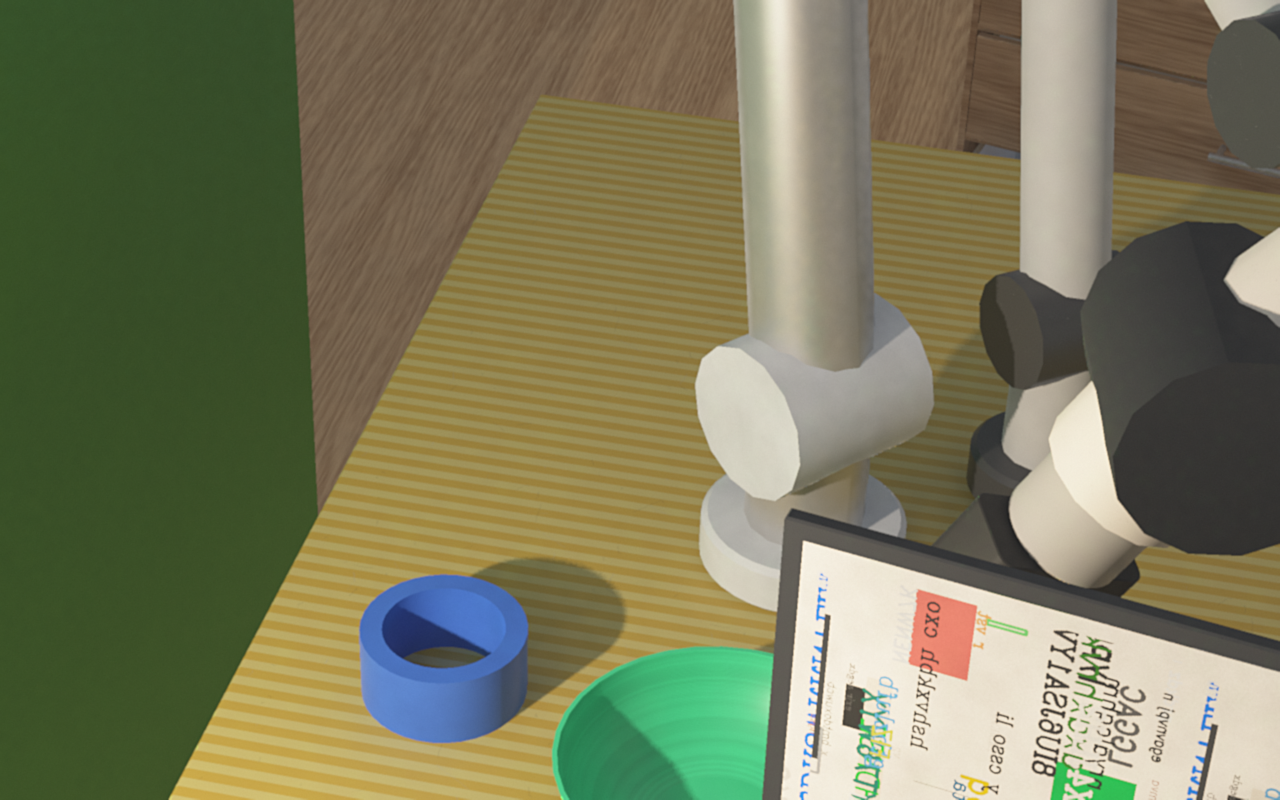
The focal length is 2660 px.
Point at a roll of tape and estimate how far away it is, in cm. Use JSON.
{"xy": [443, 690], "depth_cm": 159.1}
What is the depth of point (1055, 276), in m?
1.72
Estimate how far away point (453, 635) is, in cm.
168.2
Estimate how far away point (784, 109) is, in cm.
157.0
